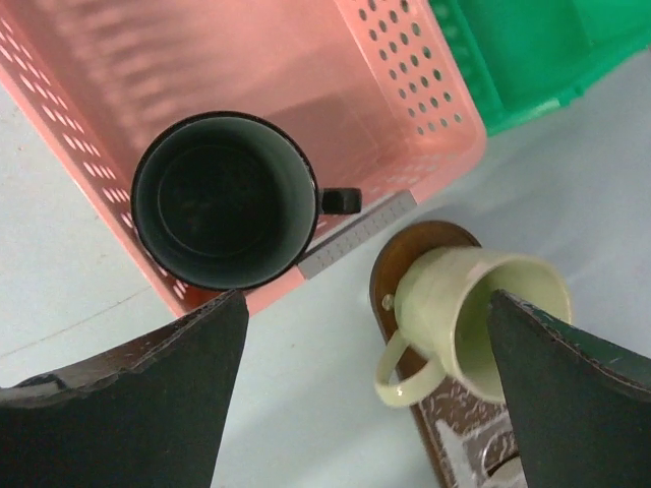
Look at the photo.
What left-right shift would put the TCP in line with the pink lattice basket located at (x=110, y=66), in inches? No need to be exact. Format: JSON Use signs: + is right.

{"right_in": -6}

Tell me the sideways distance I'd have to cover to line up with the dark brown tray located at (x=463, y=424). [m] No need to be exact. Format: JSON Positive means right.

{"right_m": 0.08}

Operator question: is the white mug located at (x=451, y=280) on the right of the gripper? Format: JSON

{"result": true}

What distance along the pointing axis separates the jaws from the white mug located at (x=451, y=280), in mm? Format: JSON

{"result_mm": 66}

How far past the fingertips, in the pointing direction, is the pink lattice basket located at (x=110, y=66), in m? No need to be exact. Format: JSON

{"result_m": 0.17}

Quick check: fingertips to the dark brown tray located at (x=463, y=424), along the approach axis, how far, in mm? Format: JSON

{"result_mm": 28}

